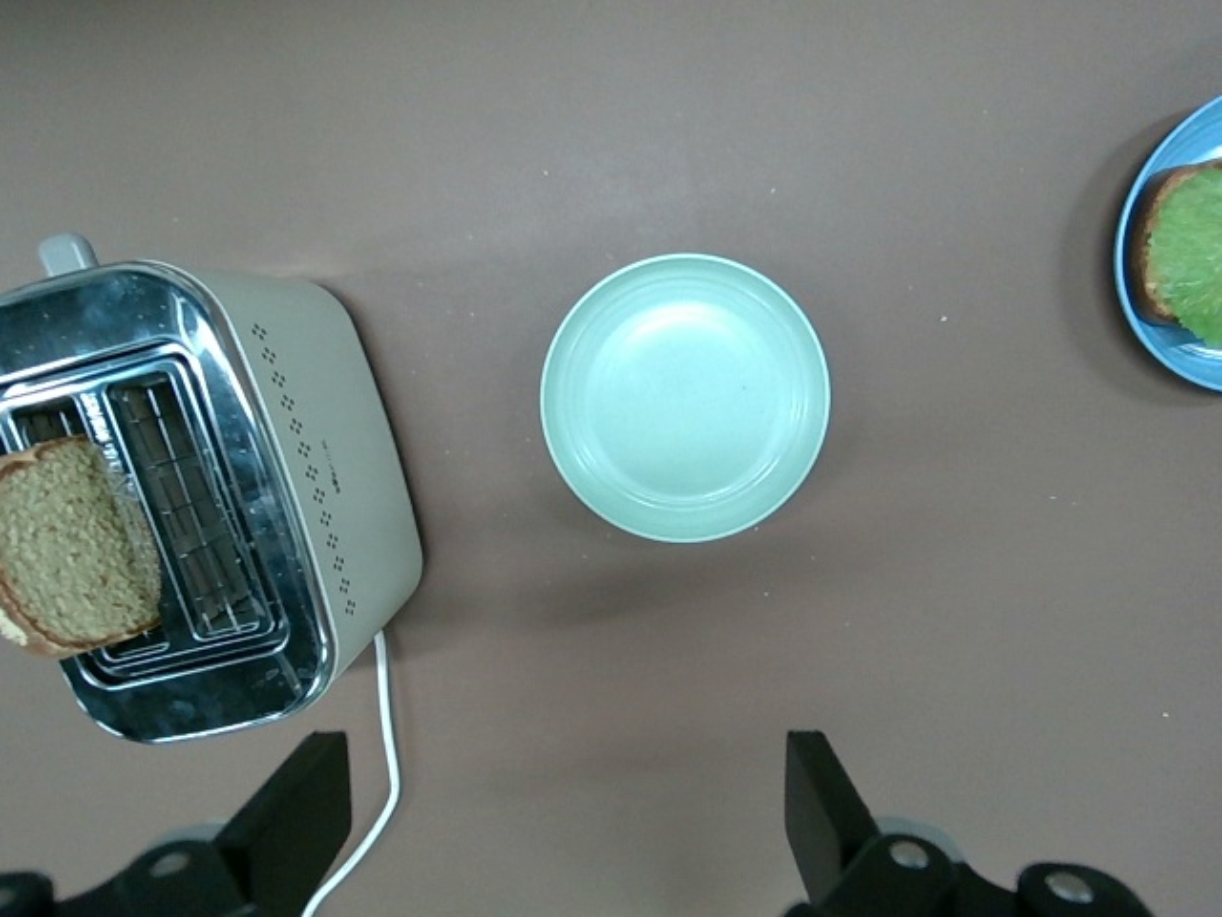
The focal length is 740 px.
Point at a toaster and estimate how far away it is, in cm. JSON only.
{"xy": [222, 390], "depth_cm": 36.1}
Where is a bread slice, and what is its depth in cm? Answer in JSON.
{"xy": [79, 553], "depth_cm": 36.9}
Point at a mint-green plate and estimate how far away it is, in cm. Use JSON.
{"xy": [684, 400], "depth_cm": 52.7}
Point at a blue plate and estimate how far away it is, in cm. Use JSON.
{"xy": [1169, 348], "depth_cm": 49.9}
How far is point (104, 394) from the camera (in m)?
0.363
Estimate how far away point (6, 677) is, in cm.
60.1
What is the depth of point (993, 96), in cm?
48.6
